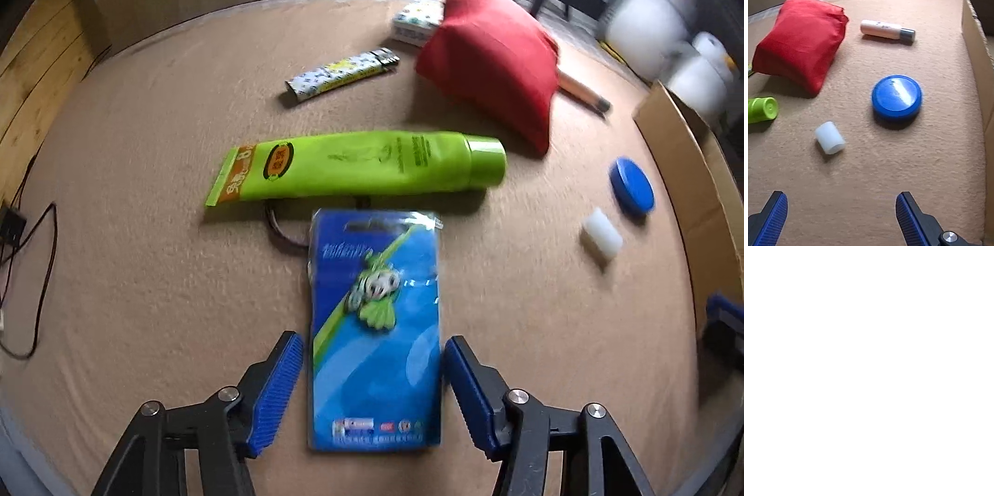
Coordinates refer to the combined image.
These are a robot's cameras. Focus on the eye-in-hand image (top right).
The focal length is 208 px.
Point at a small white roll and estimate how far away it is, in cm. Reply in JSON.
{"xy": [829, 138], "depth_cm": 19.4}
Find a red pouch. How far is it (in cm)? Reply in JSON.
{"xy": [802, 42], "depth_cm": 22.0}
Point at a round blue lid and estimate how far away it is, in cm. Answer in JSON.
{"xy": [896, 101], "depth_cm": 18.5}
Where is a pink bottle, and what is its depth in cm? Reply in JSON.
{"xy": [886, 31], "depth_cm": 22.8}
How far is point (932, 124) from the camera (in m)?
0.180
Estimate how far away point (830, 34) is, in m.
0.223
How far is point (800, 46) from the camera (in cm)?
22.0
